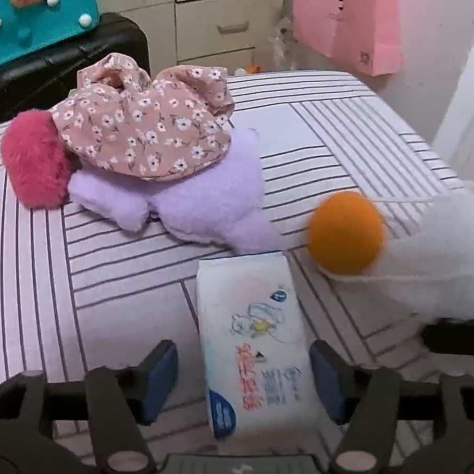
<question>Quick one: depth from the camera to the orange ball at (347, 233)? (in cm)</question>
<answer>17.4 cm</answer>
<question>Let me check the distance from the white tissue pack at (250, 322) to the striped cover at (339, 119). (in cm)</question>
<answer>20.7 cm</answer>
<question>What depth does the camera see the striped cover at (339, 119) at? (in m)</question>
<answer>0.290 m</answer>
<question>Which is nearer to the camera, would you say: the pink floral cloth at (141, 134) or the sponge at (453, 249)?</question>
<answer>the sponge</answer>
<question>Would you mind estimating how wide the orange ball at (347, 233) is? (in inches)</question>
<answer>1.6 in</answer>
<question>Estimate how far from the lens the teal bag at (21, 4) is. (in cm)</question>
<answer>50.5 cm</answer>
